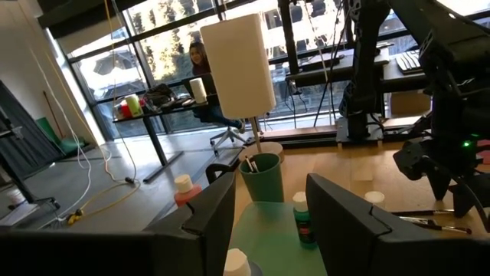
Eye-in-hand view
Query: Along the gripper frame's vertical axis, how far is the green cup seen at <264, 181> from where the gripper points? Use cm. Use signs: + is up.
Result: -17.9
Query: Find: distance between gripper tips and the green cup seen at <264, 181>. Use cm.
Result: 37.0
